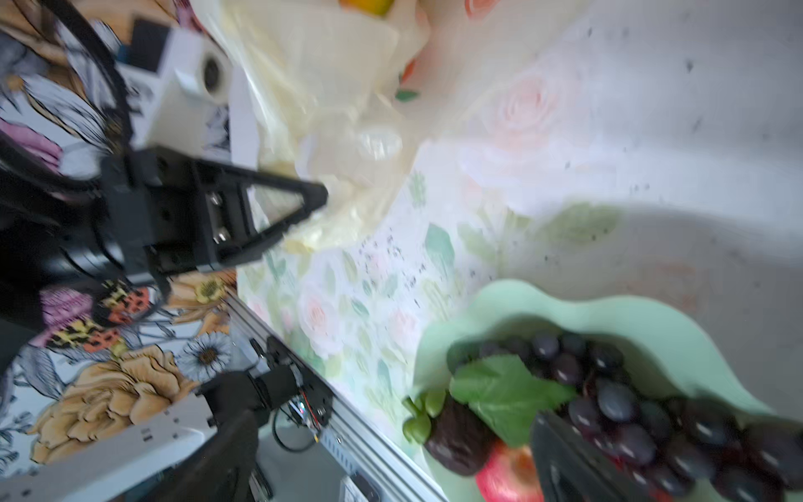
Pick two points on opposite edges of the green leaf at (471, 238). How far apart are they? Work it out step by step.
True size ~ 4.5 cm
Opposite edges: (459, 223), (492, 263)
Size in the image = sqrt((492 - 459)**2 + (263 - 223)**2) = 52 px
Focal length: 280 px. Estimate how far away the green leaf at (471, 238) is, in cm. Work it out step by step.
Depth = focal length * true size / size in the image = 280 * 4.5 / 52 = 24.2 cm
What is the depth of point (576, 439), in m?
0.08
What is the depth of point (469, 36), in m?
0.23
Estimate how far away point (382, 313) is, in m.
0.35
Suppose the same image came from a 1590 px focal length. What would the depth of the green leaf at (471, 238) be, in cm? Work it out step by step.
Depth = focal length * true size / size in the image = 1590 * 4.5 / 52 = 137.6 cm
